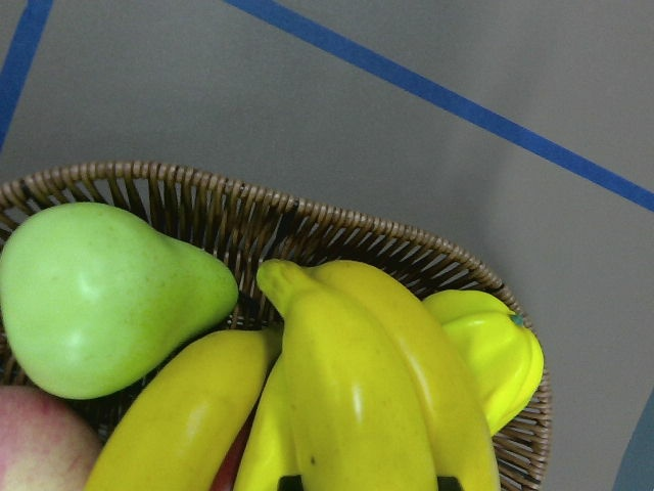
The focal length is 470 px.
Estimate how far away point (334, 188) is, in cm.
24.5
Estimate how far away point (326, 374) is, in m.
0.134
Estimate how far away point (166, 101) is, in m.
0.221
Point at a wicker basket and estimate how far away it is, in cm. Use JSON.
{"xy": [246, 224], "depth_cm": 21.1}
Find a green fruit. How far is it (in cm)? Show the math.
Location: (103, 294)
Edges: (47, 208), (157, 364)
Span in pixels = √((157 - 47)² + (364 - 208)²) = 191 px
True span ≈ 6.7 cm
Distance from the camera = focal length · true span / span in pixels = 470 · 6.7 / 191 = 16.5 cm
